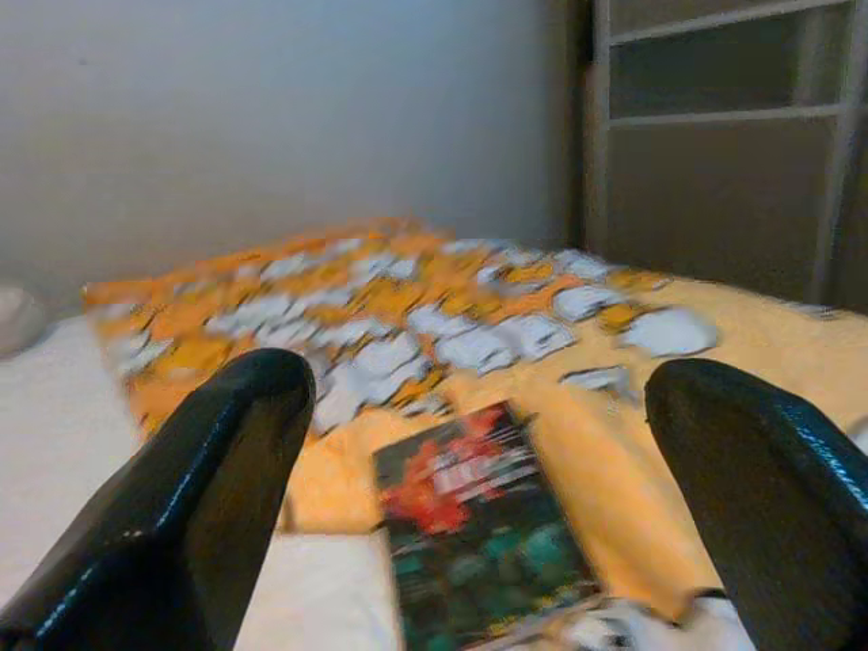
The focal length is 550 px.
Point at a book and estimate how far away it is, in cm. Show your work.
Location: (490, 562)
Edges: (394, 568), (557, 501)
Apparent size = sqrt((557 - 394)**2 + (568 - 501)**2) = 176 px
Physical size ~ 13.1 cm
Distance = focal length * physical size / apparent size = 550 * 13.1 / 176 = 40.9 cm
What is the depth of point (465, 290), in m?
0.935
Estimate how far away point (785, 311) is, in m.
0.744
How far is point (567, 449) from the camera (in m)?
0.423
